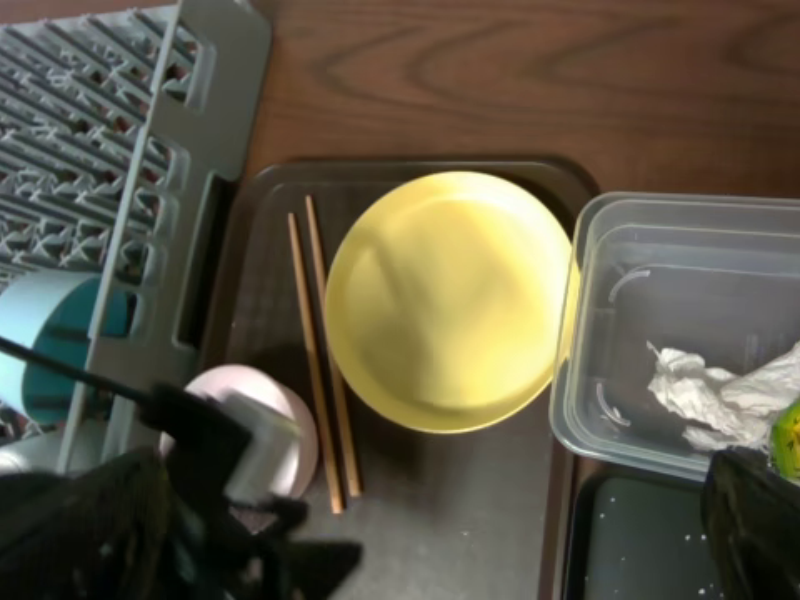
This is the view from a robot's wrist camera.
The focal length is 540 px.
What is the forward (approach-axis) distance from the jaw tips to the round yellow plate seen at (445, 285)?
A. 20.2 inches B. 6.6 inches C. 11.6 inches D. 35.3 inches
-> C
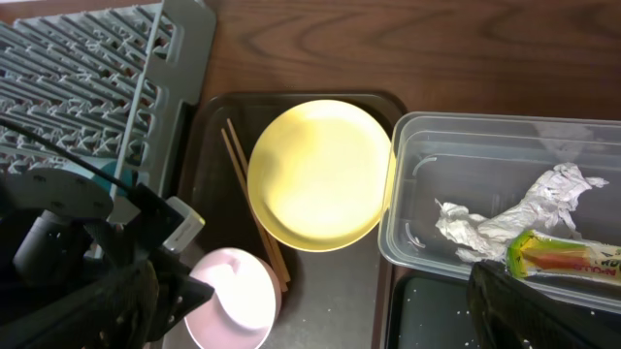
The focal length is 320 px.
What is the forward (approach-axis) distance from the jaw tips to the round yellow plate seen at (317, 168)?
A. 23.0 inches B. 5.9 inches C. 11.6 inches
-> C
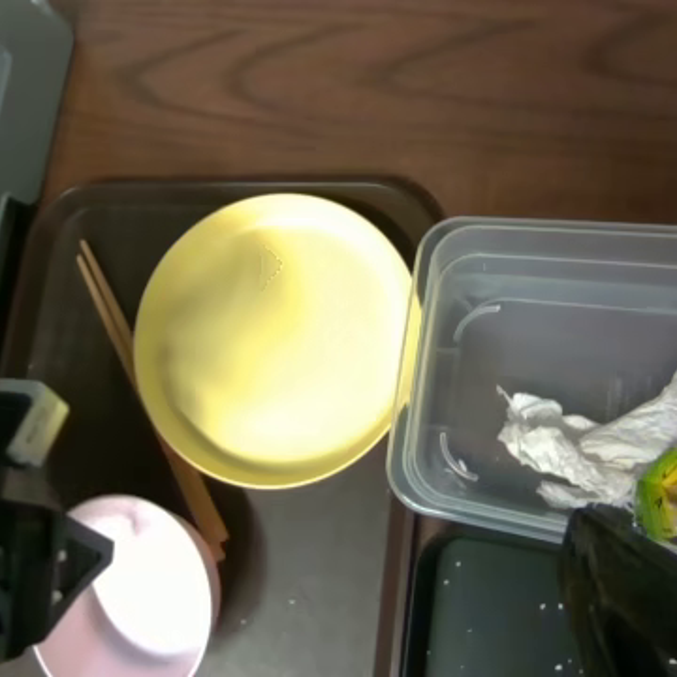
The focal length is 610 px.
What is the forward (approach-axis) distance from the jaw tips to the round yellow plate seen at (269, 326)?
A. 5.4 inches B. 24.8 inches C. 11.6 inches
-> C
